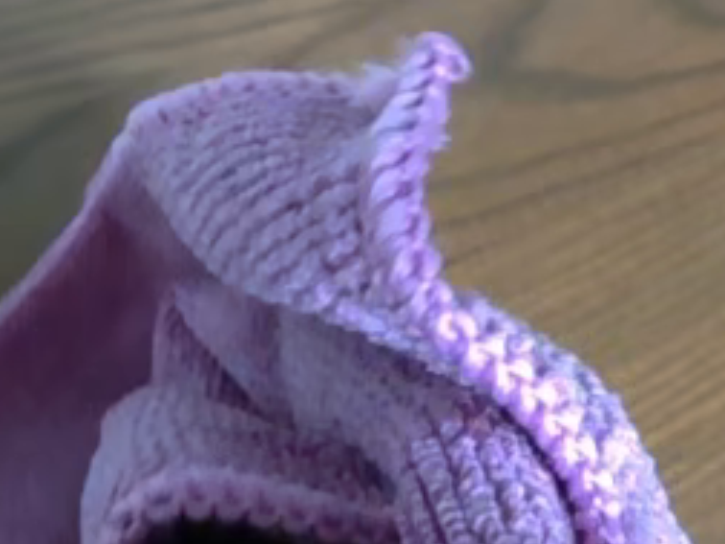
Operator: Find the depth of the point at (x=277, y=7).
[A] 329 mm
[B] 669 mm
[C] 162 mm
Robot: A
Operator: So how far away from us is the point at (x=30, y=168) in this picture?
[A] 441 mm
[B] 660 mm
[C] 294 mm
Robot: C
Operator: Give the depth of the point at (x=576, y=162) relative to the camera.
[A] 498 mm
[B] 209 mm
[C] 323 mm
Robot: C
Operator: How far do you reckon the point at (x=594, y=82) is from the point at (x=453, y=225)?
[A] 43 mm
[B] 84 mm
Robot: B
Operator: In this picture, how far from the camera is the point at (x=79, y=47)?
[A] 174 mm
[B] 312 mm
Robot: B
